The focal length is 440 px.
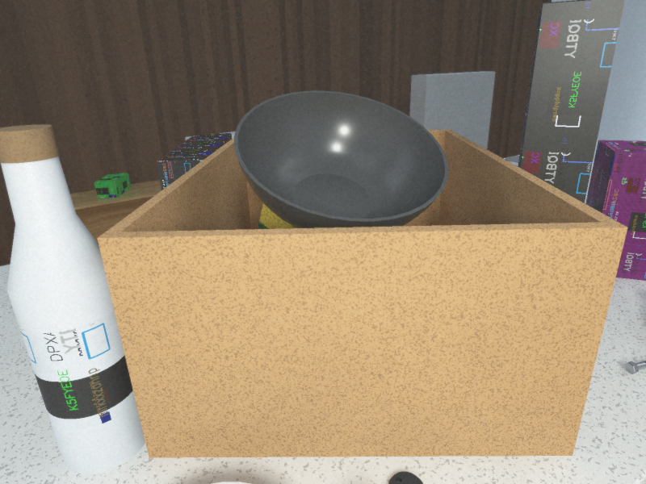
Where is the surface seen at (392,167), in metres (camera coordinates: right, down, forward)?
(0.070, -0.075, 0.447)

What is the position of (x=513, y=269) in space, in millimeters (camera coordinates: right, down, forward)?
(111, 16, 257)

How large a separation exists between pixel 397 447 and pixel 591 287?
0.165 m

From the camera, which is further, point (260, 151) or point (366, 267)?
point (260, 151)

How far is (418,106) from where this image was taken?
2.776 m

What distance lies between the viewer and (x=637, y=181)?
20.07 inches

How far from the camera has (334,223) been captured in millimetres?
326

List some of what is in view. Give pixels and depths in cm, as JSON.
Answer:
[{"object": "bottle", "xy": [66, 309], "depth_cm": 26.2}, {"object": "bowl", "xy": [339, 160], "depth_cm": 46.3}]

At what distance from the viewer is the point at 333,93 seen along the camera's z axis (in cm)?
44.6

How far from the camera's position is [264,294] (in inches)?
10.50

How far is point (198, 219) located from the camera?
0.413m

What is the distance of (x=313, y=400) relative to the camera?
296 mm

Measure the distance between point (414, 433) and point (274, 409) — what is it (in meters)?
0.098

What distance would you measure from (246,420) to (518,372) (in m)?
0.183

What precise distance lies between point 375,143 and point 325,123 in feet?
0.187

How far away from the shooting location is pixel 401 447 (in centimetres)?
31.0

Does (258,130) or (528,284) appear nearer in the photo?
(528,284)

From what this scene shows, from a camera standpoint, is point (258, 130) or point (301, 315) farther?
point (258, 130)
